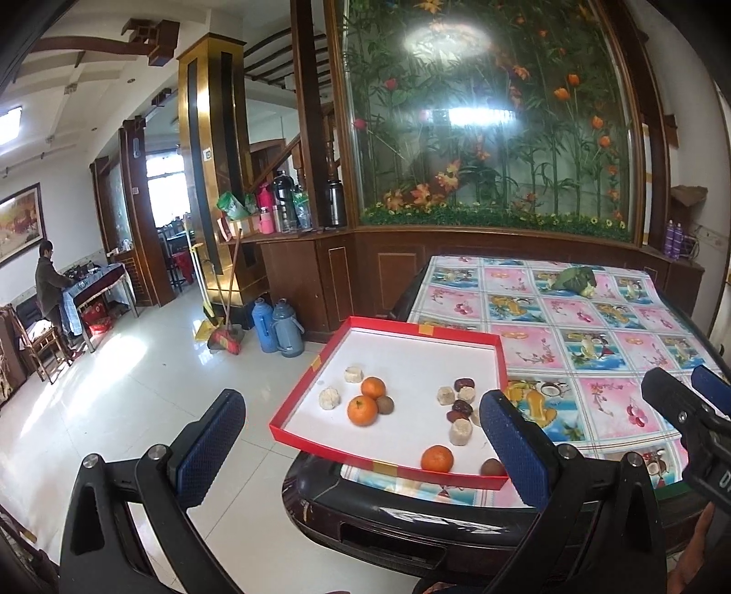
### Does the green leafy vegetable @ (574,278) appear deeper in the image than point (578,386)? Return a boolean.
true

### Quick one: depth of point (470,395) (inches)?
12.7 inches

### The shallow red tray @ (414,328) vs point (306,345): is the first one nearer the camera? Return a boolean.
true

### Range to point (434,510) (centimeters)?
21.0 centimeters

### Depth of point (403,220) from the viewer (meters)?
1.535 meters

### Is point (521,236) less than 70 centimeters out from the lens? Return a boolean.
false

